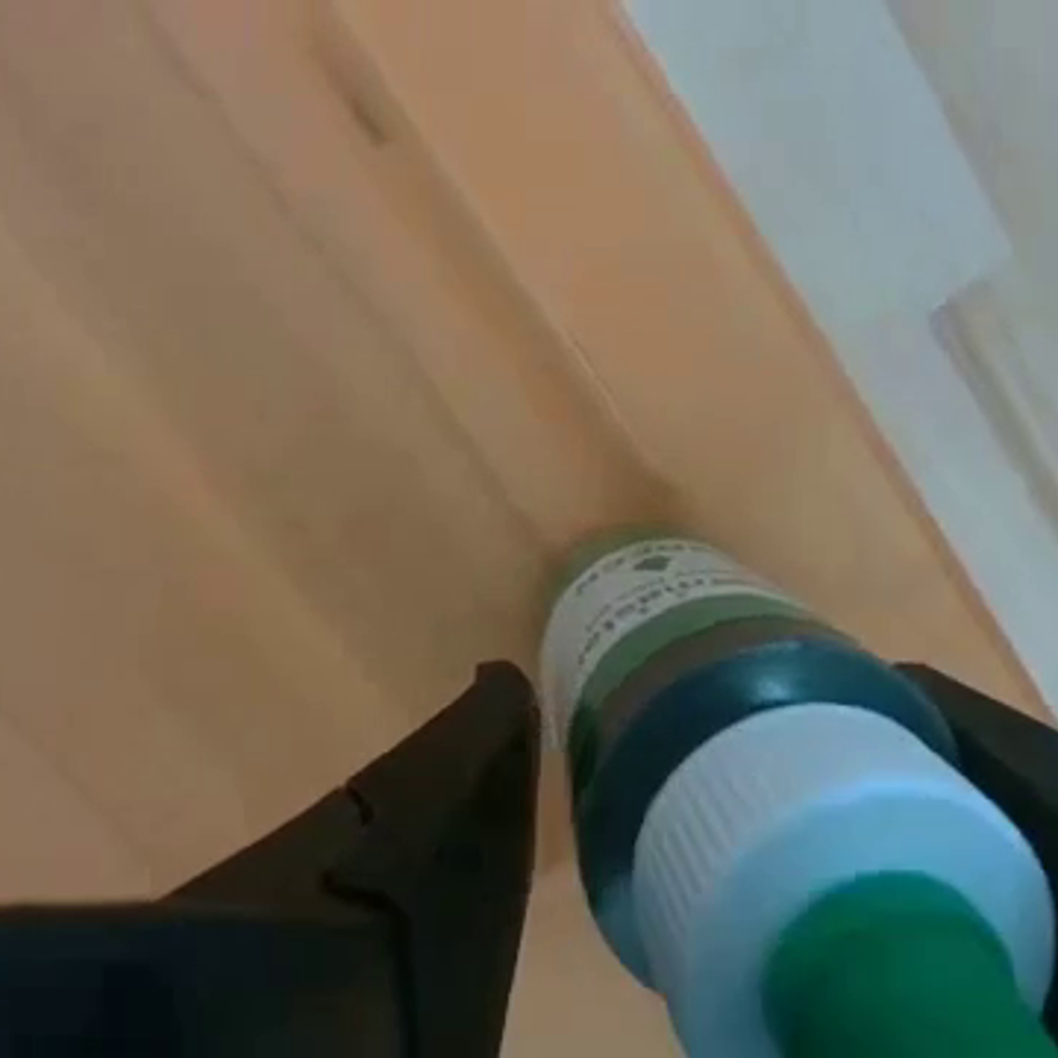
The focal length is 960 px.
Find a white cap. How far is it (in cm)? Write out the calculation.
Position in the image: (812, 803)
Endpoints: (630, 910), (1020, 836)
Apparent size = √((1020 − 630)² + (910 − 836)²) = 397 px
Real size ≈ 2.8 cm
Depth = focal length × real size / apparent size = 960 × 2.8 / 397 = 6.8 cm
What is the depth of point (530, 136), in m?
0.15
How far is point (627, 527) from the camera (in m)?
0.16
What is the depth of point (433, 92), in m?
0.14
